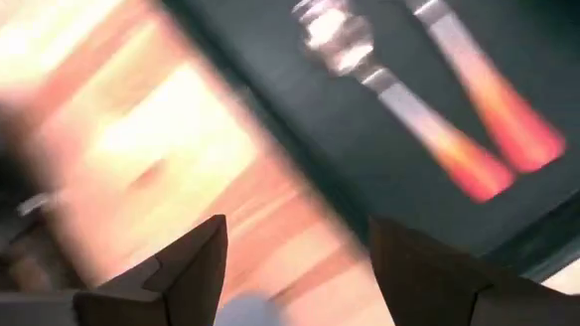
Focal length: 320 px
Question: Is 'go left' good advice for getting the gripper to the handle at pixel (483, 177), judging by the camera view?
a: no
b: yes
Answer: a

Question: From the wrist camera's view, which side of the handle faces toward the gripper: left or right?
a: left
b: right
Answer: a

